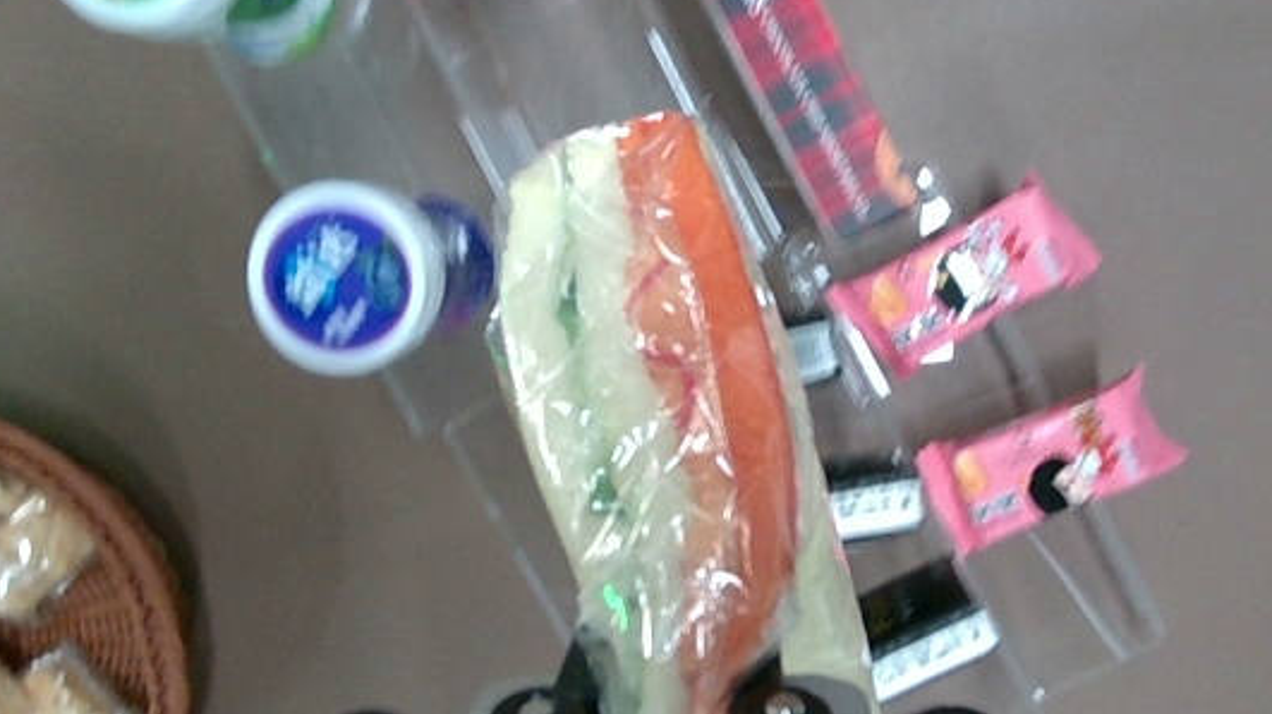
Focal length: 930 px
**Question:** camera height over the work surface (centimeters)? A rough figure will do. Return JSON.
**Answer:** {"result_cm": 51}

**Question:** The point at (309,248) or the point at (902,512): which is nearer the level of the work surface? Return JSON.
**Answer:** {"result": "point at (902,512)"}

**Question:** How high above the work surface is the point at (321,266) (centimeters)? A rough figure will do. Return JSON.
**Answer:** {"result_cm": 23}

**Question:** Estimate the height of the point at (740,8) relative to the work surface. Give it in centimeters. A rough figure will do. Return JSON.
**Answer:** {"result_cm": 11}

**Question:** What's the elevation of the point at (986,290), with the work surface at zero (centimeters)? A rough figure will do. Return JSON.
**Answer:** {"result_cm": 7}

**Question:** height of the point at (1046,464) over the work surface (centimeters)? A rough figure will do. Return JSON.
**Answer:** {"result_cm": 7}

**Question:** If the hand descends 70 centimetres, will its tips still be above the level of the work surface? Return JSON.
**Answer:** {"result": false}

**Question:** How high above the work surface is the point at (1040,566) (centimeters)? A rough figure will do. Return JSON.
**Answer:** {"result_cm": 0}

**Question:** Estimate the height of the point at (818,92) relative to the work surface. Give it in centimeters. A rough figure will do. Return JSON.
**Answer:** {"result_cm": 11}

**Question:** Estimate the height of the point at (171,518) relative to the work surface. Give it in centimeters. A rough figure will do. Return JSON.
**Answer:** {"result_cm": 0}

